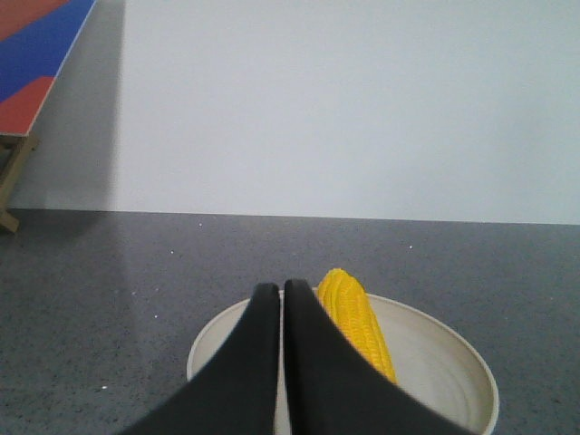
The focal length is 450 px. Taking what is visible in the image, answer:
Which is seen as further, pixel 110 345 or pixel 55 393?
pixel 110 345

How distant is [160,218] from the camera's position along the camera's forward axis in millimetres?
637

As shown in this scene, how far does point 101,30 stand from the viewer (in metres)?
0.611

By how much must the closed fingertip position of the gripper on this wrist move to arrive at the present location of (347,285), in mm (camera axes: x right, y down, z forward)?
(54, 37, 228)

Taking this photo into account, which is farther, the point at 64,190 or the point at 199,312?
the point at 64,190

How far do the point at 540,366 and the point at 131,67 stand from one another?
0.584m

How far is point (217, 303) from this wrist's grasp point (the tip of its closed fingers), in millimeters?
305

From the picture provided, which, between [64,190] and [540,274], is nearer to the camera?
[540,274]

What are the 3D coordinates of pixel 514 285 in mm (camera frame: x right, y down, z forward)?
(251, 91, 475)

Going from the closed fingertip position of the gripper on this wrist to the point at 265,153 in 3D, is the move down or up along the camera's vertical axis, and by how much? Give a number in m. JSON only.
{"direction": "up", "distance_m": 0.098}

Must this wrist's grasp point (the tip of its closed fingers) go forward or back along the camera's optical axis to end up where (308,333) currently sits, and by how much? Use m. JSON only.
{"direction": "back", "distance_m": 0.029}

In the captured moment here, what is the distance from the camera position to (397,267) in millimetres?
505

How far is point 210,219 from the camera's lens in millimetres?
634

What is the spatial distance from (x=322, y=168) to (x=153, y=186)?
255 millimetres

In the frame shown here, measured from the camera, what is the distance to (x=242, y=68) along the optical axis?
0.634 metres

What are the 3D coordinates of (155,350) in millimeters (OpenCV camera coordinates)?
(-94, 116, 343)

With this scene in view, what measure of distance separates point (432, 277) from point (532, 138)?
33.2 cm

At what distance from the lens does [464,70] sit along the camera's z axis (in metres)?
0.632

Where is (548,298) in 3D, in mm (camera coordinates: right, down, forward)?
(271, 99, 447)

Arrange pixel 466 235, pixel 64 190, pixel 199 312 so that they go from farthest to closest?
pixel 64 190, pixel 466 235, pixel 199 312

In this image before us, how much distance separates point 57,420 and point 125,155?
443 mm

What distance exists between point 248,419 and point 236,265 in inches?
17.26

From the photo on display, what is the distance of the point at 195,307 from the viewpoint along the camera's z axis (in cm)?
40.5

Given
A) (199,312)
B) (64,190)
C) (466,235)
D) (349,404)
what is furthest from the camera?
(64,190)

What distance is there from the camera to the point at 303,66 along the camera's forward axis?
0.630 m

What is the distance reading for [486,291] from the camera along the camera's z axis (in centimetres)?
45.8

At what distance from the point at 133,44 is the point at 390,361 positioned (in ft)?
1.739
